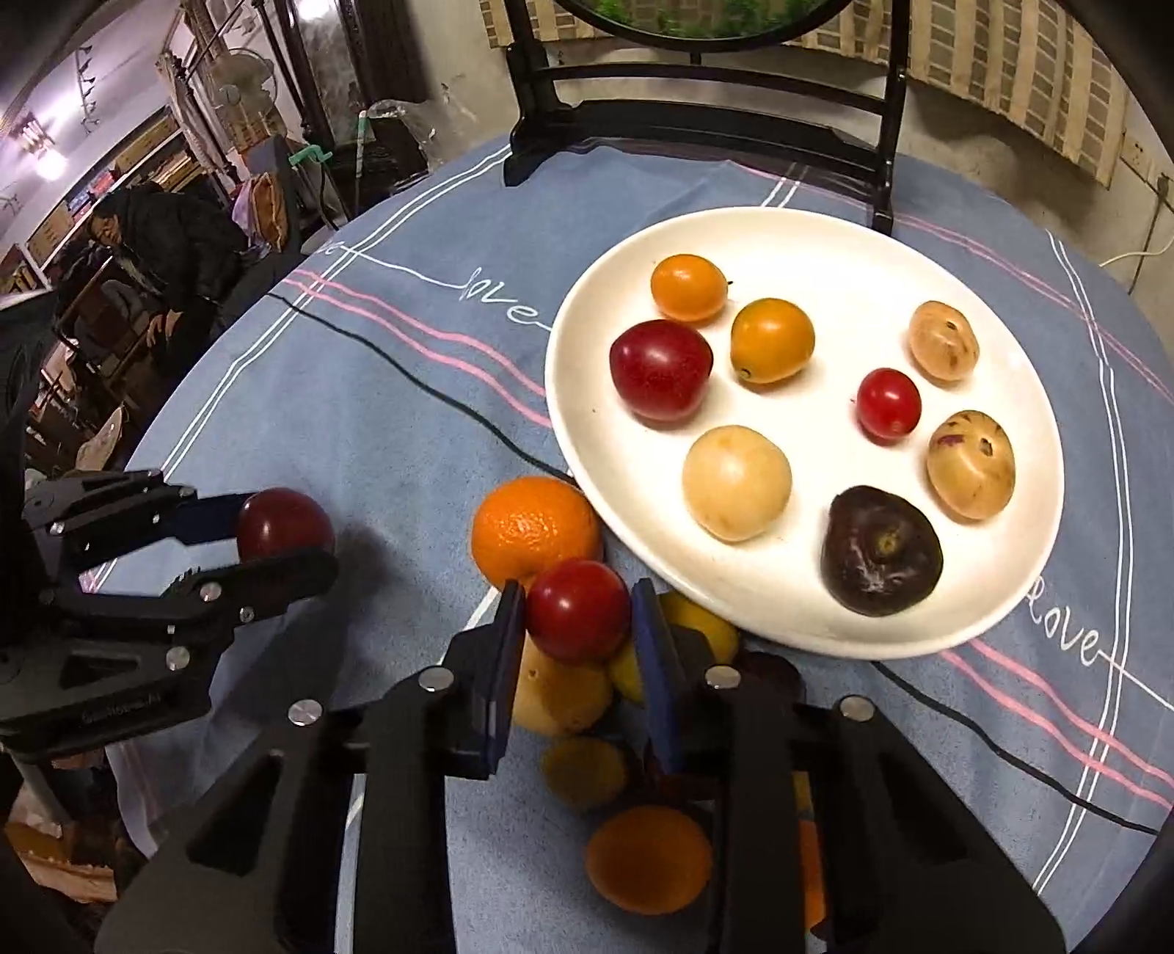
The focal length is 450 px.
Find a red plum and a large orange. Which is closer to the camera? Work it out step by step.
Red plum: pixel (660, 368), depth ≈ 16.3 cm
Large orange: pixel (535, 529), depth ≈ 14.0 cm
Compare the depths: 14.0 < 16.3
Closer to the camera: large orange
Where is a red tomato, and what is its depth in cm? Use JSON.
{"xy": [577, 609], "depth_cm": 11.1}
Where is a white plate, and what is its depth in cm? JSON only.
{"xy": [843, 243], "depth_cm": 21.3}
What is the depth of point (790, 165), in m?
0.32
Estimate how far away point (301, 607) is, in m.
0.17
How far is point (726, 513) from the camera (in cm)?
14.4
